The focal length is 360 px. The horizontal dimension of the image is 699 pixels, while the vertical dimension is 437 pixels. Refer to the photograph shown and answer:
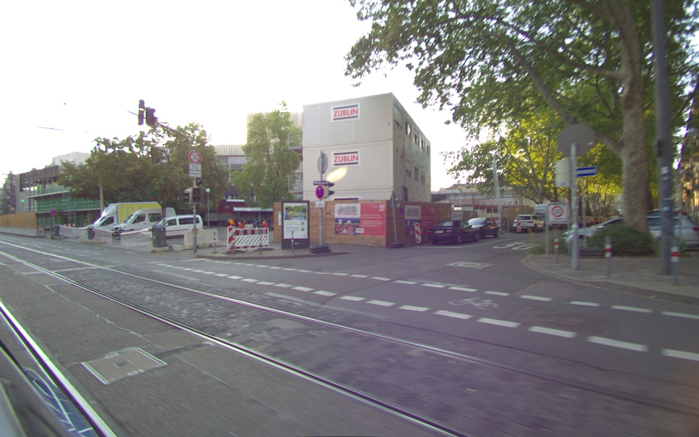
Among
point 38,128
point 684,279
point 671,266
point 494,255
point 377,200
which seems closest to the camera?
point 684,279

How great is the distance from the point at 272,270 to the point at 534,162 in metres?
54.6

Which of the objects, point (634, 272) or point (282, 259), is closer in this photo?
point (634, 272)

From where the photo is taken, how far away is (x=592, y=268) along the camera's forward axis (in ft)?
32.2

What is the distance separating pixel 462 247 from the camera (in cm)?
1808

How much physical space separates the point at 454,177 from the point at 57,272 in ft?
151

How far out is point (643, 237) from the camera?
37.6ft

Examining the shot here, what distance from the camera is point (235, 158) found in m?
72.0

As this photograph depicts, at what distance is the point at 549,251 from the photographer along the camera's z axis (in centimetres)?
1317

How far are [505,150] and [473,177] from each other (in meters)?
6.88

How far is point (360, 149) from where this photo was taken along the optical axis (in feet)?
73.1

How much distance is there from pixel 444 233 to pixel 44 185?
73353mm

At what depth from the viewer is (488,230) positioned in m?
24.9

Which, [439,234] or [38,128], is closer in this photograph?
[439,234]

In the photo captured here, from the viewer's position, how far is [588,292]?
7179 millimetres

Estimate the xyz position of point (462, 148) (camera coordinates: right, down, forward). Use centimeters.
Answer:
(1864, -1044, 5690)

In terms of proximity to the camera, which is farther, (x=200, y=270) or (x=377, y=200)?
(x=377, y=200)

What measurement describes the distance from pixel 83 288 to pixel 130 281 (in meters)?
1.07

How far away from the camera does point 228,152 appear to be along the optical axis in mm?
71569

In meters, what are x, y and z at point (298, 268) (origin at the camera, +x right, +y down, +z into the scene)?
(-1.41, 1.56, 11.30)

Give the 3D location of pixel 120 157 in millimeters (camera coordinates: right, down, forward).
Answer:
(-18606, -4813, 30230)

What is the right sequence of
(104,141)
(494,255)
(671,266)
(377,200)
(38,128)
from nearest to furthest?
(671,266)
(494,255)
(377,200)
(38,128)
(104,141)

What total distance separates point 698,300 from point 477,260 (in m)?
6.46
